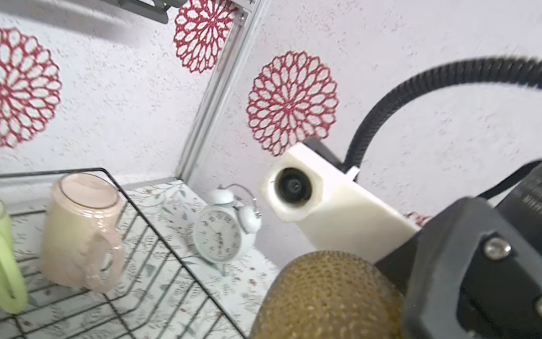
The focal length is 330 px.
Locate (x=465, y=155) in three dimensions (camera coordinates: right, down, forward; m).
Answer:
(0.316, -0.017, 0.629)

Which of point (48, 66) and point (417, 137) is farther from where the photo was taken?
point (417, 137)

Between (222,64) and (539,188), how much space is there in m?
0.689

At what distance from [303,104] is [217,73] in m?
0.220

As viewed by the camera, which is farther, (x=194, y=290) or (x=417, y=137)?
(x=417, y=137)

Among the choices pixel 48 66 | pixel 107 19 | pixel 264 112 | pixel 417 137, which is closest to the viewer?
pixel 48 66

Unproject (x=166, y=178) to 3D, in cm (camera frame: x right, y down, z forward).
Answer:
(-28.2, 2.2, 83.4)

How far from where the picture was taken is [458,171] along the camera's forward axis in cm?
63.5

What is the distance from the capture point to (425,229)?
5.43 inches

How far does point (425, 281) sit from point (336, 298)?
25 mm

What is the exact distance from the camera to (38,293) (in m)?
0.373

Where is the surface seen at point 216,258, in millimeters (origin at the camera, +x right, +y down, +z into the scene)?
(-108, 158, 598)

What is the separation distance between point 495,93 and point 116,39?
61.4cm

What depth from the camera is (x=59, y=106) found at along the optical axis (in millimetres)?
505

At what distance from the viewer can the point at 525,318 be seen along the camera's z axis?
0.124m

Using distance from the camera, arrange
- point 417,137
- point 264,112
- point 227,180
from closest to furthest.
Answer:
point 417,137 < point 264,112 < point 227,180

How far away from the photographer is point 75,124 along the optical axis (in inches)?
21.51

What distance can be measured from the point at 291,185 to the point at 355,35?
0.571m

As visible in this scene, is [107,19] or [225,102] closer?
[107,19]

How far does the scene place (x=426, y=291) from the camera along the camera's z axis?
96 millimetres

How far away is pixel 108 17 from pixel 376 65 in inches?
18.74

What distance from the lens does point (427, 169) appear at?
0.654 m

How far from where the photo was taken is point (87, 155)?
0.599 meters
